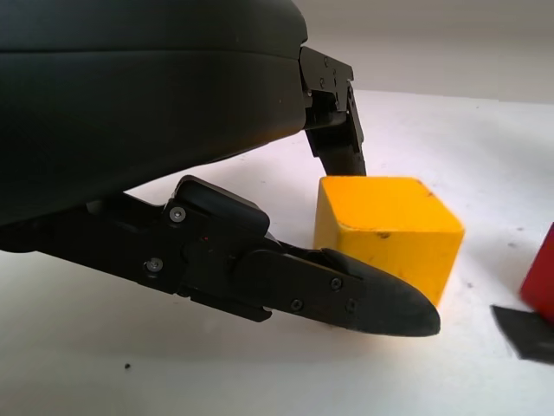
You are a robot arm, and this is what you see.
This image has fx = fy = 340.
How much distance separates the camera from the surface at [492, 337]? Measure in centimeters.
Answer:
15 centimeters
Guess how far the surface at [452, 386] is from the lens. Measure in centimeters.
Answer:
13 centimeters
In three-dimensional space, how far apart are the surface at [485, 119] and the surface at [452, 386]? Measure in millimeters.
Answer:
389 millimeters
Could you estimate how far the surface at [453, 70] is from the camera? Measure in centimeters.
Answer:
52 centimeters
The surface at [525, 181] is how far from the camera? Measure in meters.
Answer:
0.28 meters
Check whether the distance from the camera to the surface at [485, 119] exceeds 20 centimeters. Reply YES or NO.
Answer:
YES
